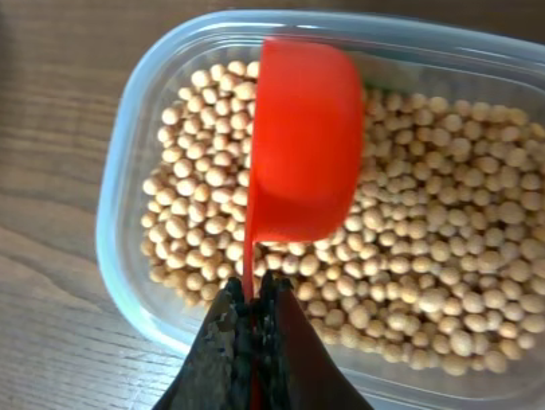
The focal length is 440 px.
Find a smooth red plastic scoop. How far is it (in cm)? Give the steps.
Position in the image: (308, 120)
Edges: (251, 167), (357, 176)
Size in the image = √((357 - 251)² + (176 - 167)²) = 106 px
Real size ≈ 2.8 cm
Distance from the camera = focal length · real size / size in the image = 440 · 2.8 / 106 = 11.6 cm
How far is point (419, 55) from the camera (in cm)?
13.6
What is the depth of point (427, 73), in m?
0.140
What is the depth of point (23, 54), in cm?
24.7
